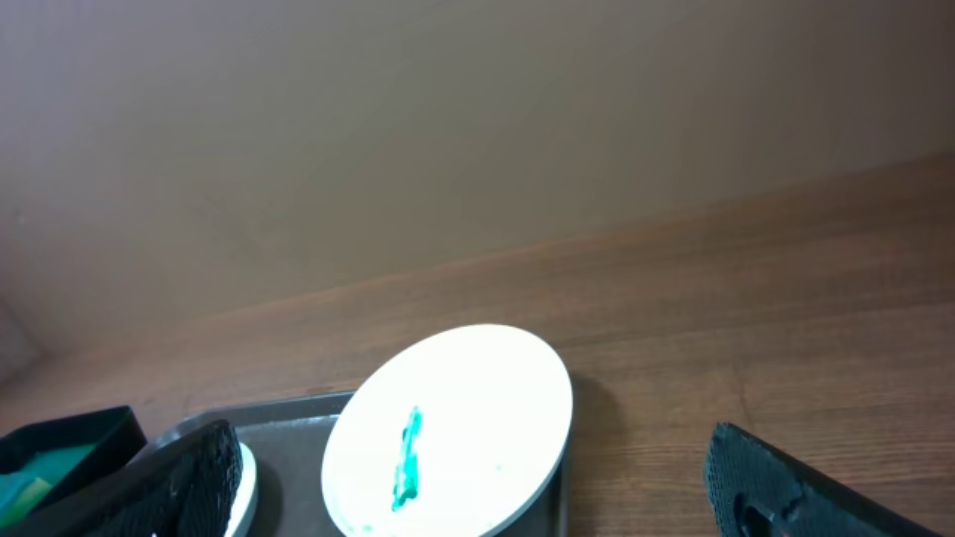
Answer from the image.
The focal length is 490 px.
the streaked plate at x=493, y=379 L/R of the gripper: right
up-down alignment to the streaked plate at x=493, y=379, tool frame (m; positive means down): 0.17
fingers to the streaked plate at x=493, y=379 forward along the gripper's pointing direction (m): 0.23
